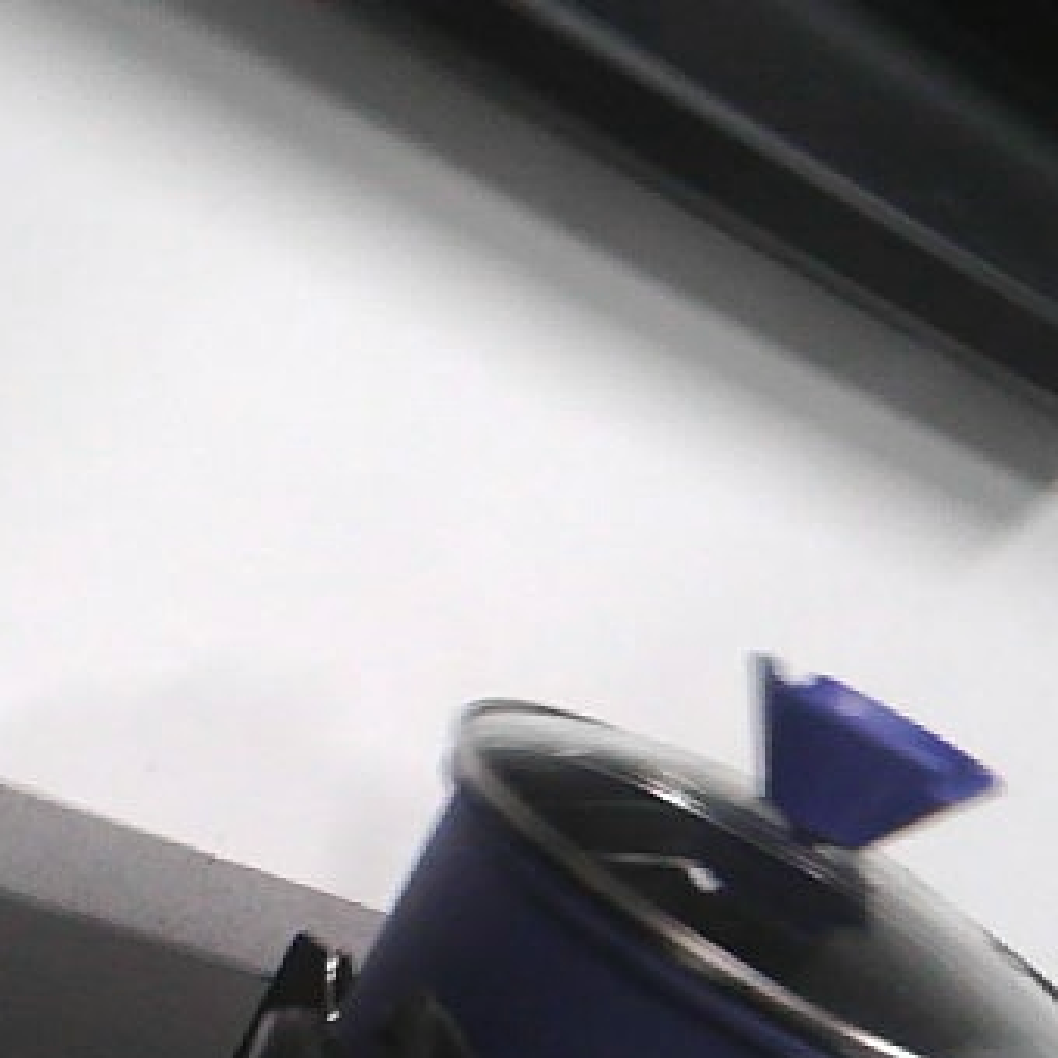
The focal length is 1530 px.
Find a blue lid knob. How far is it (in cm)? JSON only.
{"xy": [854, 776], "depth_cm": 33.4}
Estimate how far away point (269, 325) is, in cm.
55.5
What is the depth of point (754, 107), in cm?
50.1
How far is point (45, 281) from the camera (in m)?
0.534
